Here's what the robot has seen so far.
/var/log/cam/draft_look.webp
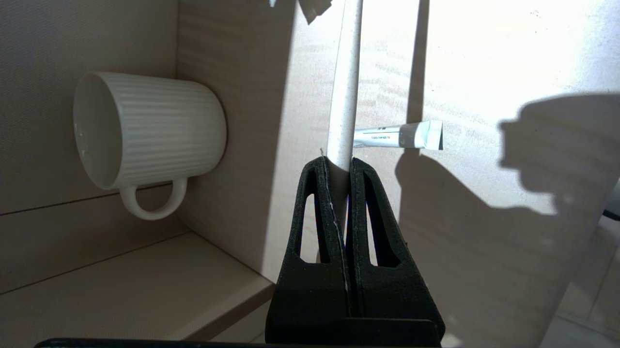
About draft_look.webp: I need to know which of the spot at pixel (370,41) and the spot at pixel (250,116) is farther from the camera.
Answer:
spot at pixel (250,116)
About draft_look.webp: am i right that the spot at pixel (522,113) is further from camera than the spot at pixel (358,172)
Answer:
Yep
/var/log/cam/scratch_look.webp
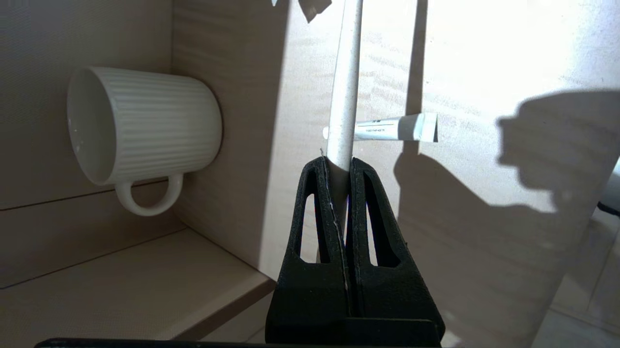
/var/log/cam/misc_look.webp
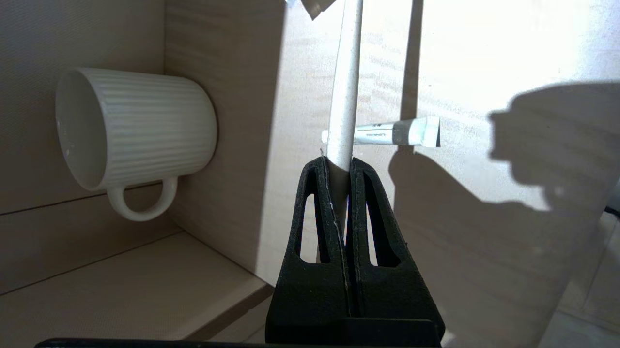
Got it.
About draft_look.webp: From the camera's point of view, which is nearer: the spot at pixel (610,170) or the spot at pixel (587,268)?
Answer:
spot at pixel (610,170)
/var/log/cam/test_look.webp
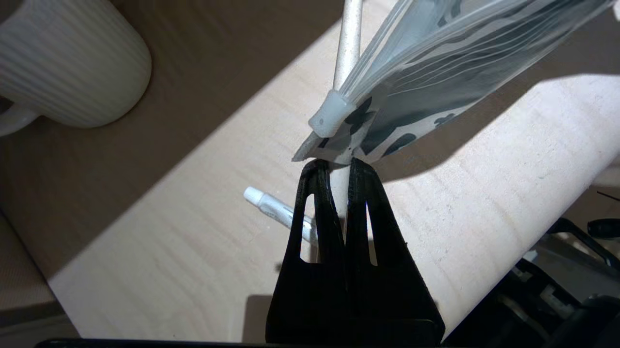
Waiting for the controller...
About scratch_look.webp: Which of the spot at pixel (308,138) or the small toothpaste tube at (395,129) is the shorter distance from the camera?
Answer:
small toothpaste tube at (395,129)
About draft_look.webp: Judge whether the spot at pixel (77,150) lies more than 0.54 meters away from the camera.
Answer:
Nope
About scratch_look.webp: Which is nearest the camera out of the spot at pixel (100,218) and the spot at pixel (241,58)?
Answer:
spot at pixel (241,58)
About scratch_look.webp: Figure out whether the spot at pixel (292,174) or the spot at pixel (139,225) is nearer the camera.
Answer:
spot at pixel (292,174)
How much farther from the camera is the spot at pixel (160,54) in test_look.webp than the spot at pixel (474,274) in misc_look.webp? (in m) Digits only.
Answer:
0.064
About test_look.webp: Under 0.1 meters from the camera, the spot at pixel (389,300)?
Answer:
Yep
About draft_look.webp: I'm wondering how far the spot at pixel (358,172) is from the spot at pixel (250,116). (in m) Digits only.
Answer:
0.176
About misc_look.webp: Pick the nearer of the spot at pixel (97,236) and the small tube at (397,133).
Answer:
small tube at (397,133)
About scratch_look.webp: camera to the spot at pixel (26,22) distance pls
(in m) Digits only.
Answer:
0.252
